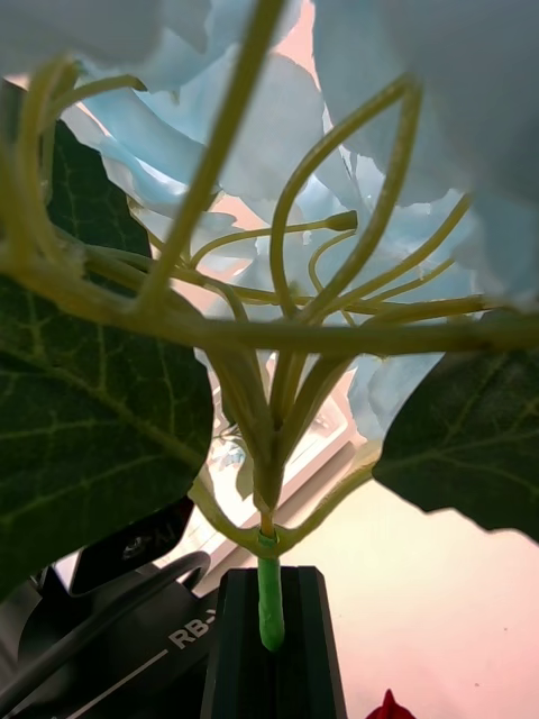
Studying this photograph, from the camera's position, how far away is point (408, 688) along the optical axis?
1.173 feet

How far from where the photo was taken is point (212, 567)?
591mm

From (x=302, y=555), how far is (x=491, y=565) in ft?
0.720

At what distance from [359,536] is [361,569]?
0.139ft

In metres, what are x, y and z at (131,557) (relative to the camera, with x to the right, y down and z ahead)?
(-0.044, 0.065, 0.146)

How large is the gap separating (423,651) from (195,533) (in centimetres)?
40.1

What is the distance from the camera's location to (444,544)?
0.440 metres

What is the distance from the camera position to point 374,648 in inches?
15.69

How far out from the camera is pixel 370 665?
1.276 feet

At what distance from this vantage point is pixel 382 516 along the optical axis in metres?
0.513

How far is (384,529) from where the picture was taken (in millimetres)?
495

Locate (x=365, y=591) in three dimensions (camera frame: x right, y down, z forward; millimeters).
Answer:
(104, 236, 449)

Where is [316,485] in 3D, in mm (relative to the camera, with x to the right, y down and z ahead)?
(74, 176, 623)

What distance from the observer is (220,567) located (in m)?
0.600

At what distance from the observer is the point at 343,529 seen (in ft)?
1.750

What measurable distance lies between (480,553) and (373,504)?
0.143 m

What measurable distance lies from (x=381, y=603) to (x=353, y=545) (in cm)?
8.1
